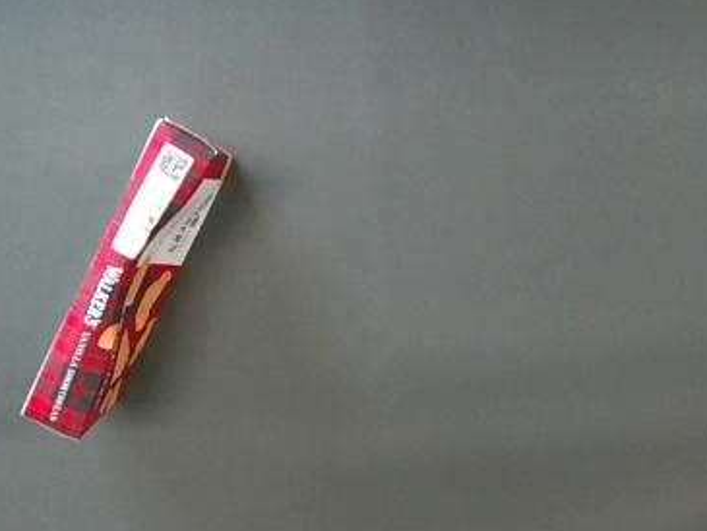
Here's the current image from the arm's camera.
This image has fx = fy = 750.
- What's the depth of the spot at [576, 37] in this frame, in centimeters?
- 55.4 centimeters.
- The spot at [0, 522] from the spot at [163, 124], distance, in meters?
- 0.342 meters.
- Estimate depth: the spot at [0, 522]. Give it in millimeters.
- 556 millimeters.
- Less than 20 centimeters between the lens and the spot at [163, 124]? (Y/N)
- N.
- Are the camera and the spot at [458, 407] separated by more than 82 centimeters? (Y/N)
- N.
